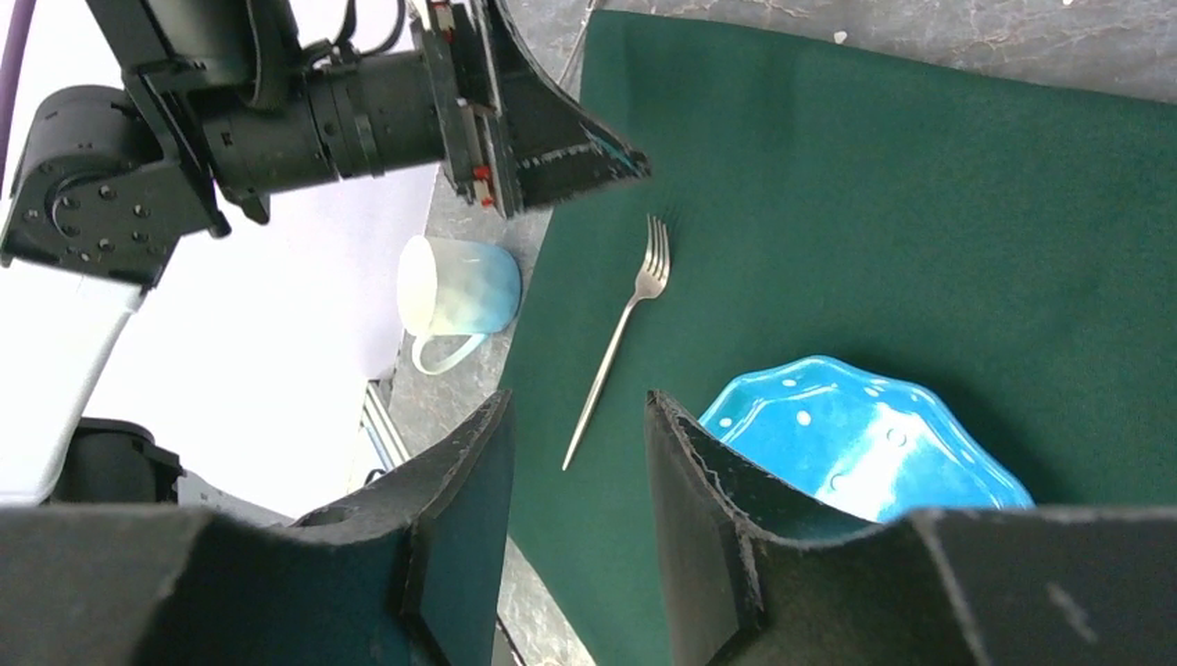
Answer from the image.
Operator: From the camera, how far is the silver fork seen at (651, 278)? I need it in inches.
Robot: about 16.2 in
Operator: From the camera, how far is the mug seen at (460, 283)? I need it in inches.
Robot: about 20.4 in
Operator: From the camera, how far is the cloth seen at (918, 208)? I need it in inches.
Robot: about 10.7 in
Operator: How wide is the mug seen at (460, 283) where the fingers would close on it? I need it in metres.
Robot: about 0.112 m
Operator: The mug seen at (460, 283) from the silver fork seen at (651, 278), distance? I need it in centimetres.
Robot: about 18.7 cm
